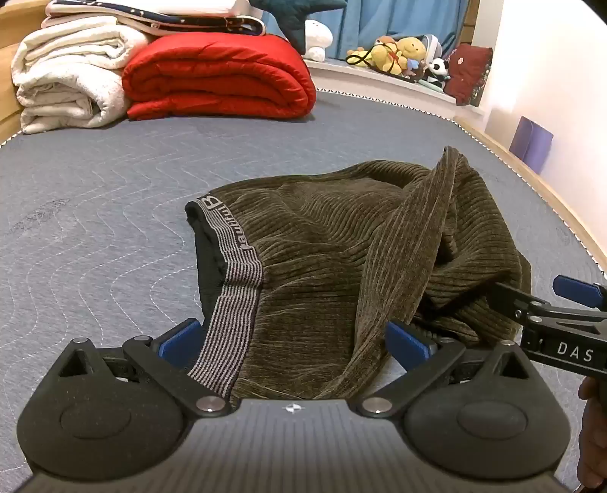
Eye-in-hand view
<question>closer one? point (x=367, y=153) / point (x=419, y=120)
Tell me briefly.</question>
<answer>Point (x=367, y=153), I think.</answer>
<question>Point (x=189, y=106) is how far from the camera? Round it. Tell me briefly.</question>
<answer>Approximately 72 cm.</answer>
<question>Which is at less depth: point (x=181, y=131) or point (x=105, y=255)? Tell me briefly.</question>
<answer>It's point (x=105, y=255).</answer>
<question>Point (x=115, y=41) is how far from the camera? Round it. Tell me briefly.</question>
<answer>About 56 cm.</answer>
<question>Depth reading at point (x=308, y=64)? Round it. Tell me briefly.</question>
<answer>I'd estimate 110 cm.</answer>
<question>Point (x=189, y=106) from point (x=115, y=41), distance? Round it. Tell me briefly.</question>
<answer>The distance is about 37 cm.</answer>
